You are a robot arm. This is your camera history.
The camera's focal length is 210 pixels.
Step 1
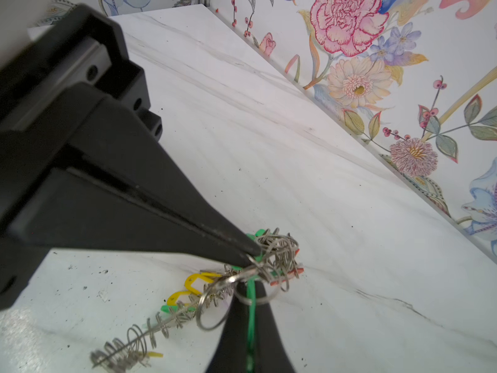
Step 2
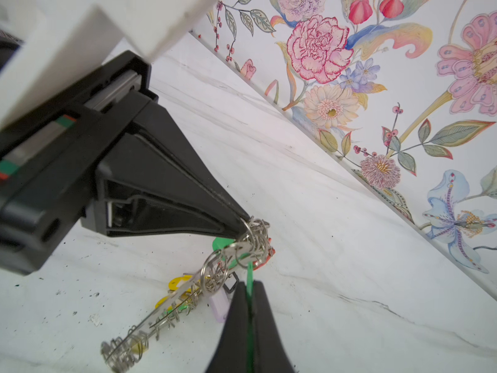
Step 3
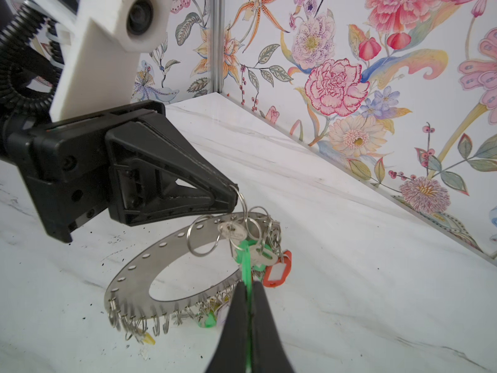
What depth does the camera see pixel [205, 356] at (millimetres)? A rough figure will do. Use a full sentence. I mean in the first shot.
The camera sees pixel [205, 356] at a depth of 244 mm.
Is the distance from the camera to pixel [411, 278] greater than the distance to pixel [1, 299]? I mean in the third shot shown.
yep
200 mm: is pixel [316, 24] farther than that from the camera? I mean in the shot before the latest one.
yep
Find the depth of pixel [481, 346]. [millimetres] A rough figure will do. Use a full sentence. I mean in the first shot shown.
The camera is separated from pixel [481, 346] by 324 mm.
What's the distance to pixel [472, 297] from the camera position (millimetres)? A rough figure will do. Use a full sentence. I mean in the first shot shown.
The distance from the camera to pixel [472, 297] is 360 mm.
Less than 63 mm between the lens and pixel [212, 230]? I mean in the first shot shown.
nope
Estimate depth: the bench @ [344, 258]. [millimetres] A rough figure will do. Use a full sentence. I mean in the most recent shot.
Relative to the camera, the bench @ [344, 258] sits at a depth of 378 mm.
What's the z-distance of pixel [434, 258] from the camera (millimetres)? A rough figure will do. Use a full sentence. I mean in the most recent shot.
The z-distance from the camera to pixel [434, 258] is 400 mm.
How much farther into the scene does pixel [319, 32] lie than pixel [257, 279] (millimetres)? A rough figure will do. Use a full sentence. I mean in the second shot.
Seen from the camera, pixel [319, 32] lies further off than pixel [257, 279] by about 134 mm.
